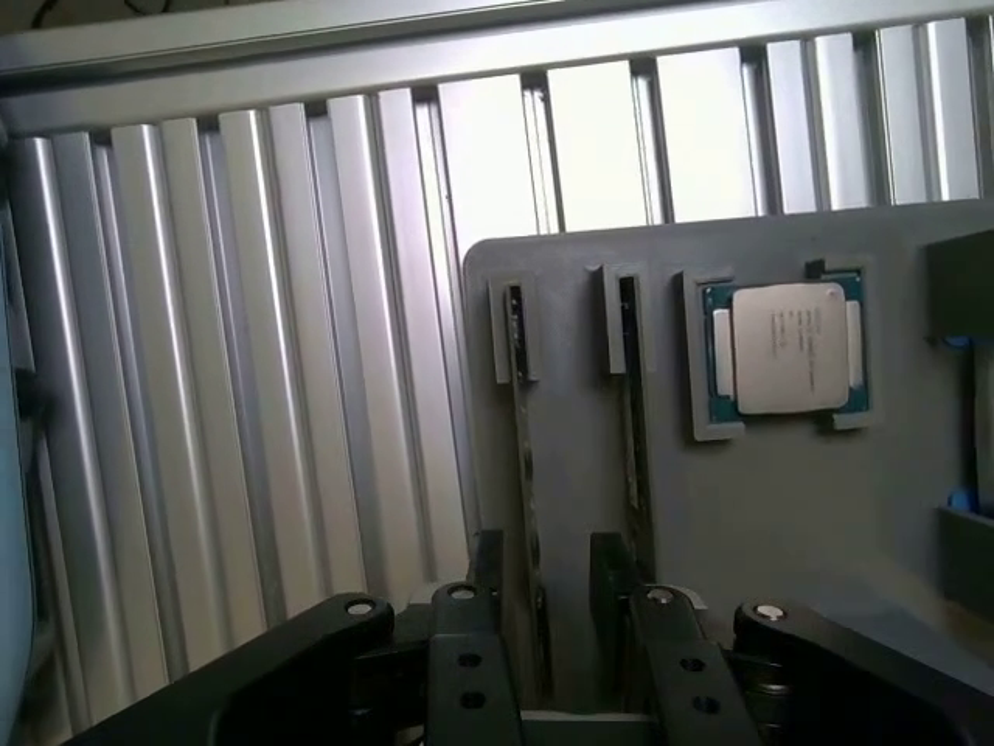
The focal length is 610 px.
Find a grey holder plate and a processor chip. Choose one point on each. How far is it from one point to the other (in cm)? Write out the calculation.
Grey holder plate: at (802, 512), depth: about 21.6 cm
Processor chip: at (788, 327), depth: about 20.0 cm
Gap across the image: about 6.6 cm
Depth gap = 21.6 - 20.0 = 1.6 cm
Distance = sqrt(gap across the image^2 + depth gap^2) = sqrt(6.6^2 + 1.6^2) = 6.8 cm
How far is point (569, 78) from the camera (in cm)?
22.1
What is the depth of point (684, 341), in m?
0.210
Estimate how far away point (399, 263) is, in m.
0.225
